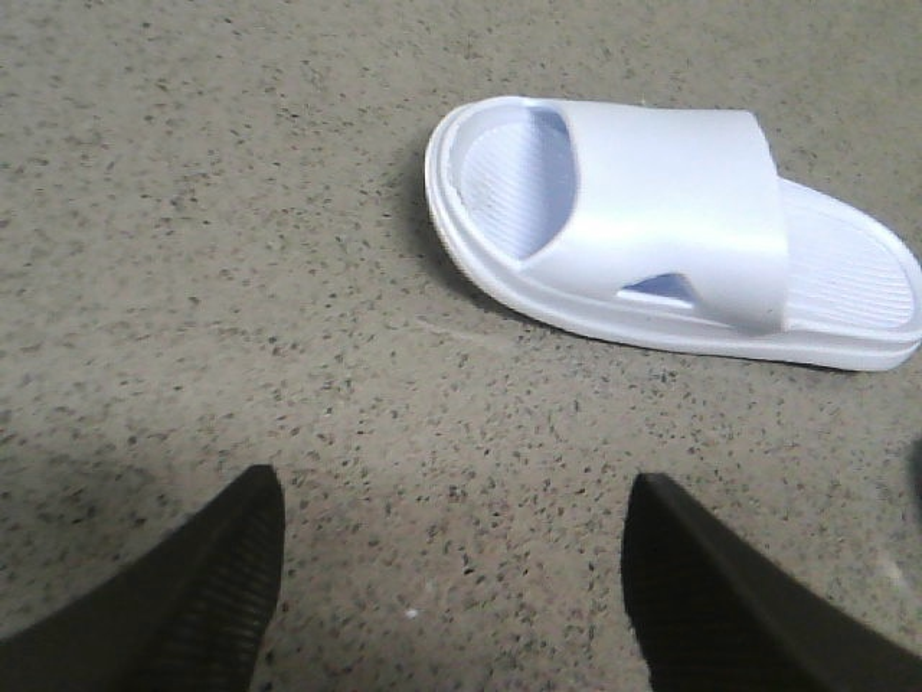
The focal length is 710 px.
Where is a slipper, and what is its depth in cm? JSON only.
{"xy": [625, 224], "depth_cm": 23.7}
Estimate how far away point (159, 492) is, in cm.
19.0
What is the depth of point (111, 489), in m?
0.19
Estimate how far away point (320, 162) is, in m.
0.26
